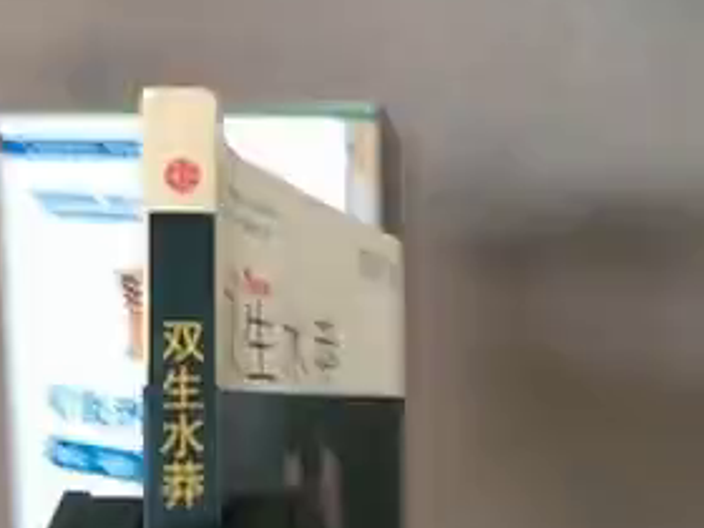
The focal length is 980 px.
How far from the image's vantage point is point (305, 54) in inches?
16.48

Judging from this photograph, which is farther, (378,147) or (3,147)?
(3,147)

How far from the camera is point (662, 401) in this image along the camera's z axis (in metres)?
0.39

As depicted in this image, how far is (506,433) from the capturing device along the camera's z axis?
1.360ft

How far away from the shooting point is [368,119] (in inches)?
15.56

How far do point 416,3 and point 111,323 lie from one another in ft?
0.62

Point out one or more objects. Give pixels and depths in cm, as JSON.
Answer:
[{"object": "book", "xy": [187, 335], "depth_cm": 13.4}]

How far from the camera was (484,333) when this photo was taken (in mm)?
411

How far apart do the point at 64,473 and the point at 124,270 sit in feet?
0.35

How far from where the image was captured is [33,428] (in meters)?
0.45

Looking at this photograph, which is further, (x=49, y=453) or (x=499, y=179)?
(x=49, y=453)

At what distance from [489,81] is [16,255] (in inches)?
8.83

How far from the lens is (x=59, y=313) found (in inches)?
17.02

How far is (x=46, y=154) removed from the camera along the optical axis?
1.379 feet

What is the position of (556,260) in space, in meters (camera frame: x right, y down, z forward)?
(0.080, -0.002, 0.396)

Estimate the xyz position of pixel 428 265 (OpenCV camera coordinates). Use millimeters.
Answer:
(31, 0, 415)

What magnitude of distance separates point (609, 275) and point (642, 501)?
91mm

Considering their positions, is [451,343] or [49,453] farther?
[49,453]
